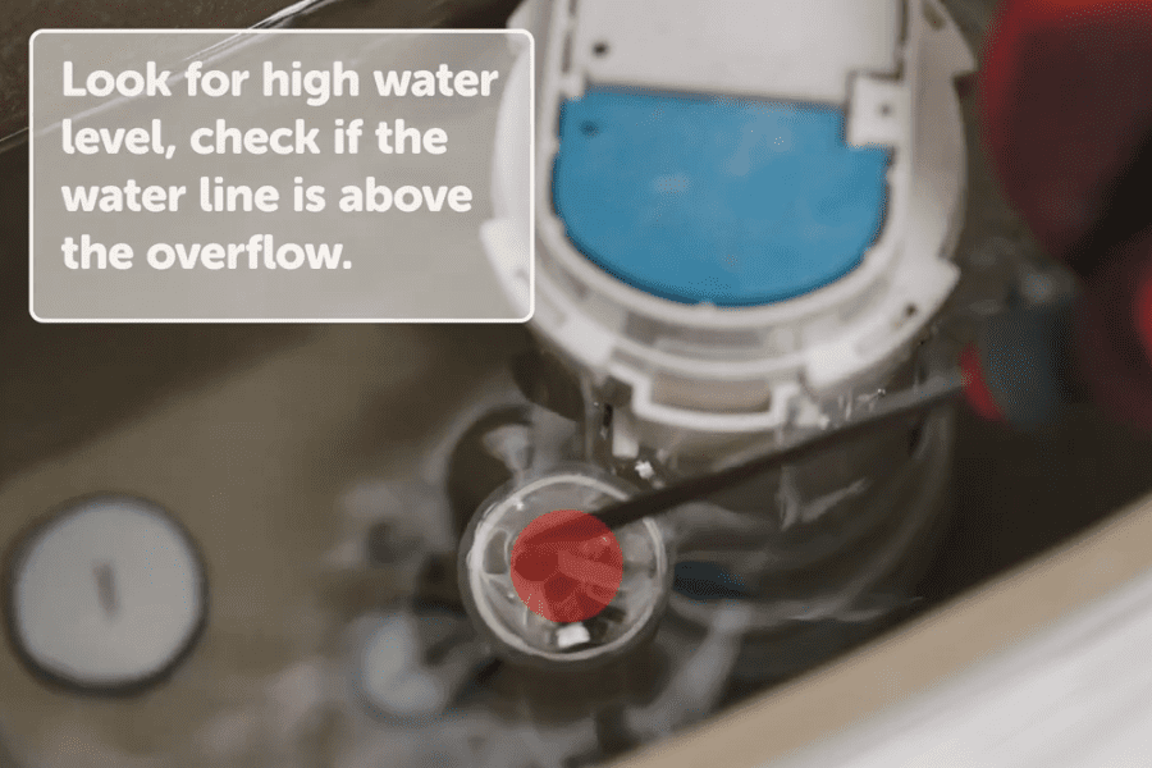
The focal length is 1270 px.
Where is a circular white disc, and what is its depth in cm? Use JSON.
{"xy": [108, 594], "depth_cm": 22.3}
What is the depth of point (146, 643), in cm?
22.2
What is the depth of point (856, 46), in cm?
18.4
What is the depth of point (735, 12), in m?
0.185
